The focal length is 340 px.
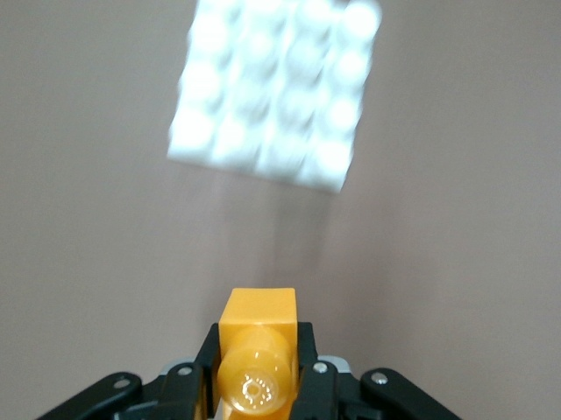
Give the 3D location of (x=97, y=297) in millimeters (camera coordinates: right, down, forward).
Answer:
(-135, 61, 246)

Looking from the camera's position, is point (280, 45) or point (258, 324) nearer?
point (258, 324)

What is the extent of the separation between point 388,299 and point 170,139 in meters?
0.20

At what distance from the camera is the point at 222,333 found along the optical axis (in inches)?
5.29

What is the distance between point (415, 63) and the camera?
257 mm

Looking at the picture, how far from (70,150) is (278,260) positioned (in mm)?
169

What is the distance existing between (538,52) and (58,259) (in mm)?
398

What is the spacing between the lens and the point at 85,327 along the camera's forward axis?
9.71 inches

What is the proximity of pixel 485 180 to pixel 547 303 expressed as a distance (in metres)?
0.12

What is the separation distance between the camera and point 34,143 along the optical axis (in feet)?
0.78

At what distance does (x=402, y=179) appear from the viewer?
0.859 feet

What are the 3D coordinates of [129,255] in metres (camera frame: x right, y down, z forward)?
(-0.112, 0.031, 0.247)

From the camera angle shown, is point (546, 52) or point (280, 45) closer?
point (280, 45)

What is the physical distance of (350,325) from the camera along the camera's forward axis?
0.865 feet

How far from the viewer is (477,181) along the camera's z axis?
0.27 meters

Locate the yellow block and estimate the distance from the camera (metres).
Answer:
(256, 350), 0.122 metres

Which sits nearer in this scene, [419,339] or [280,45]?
[280,45]

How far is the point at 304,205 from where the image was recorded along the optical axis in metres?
0.26
